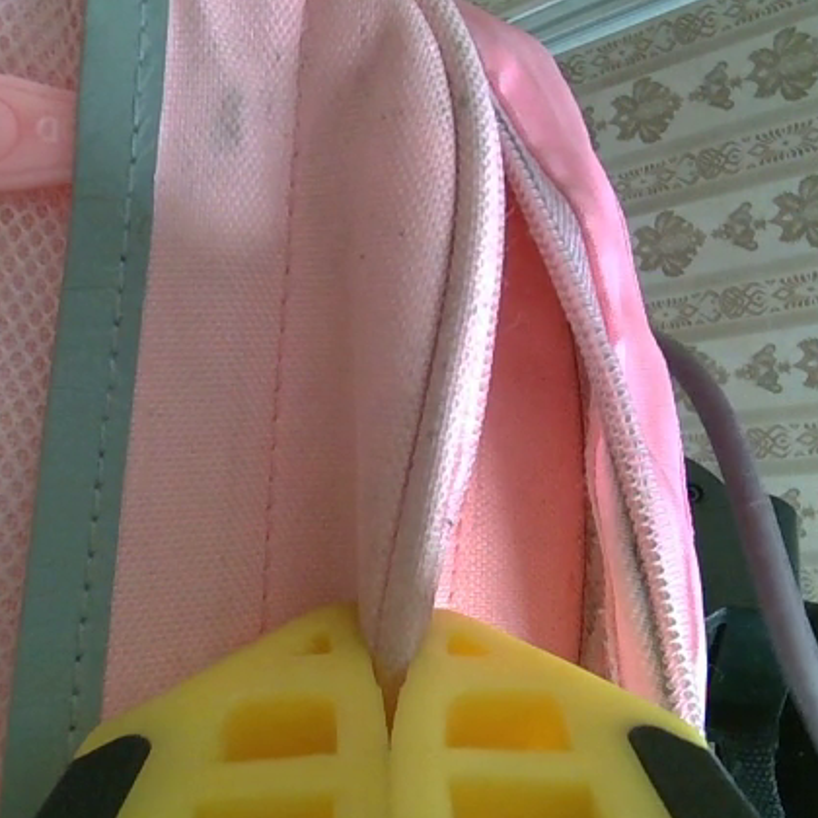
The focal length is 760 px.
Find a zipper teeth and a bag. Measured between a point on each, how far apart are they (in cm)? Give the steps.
Zipper teeth: pixel (556, 236), depth ≈ 9.5 cm
Bag: pixel (357, 363), depth ≈ 8.7 cm
Gap across the image ≈ 2.9 cm
Depth gap = 9.5 - 8.7 = 0.8 cm
Total distance = √(gap across the image² + depth gap²) = √(2.9² + 0.8²) = 3.0 cm
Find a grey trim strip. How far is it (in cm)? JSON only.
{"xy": [63, 639], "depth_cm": 8.5}
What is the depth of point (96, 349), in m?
0.088
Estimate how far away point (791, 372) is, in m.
0.720
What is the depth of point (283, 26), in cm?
9.6
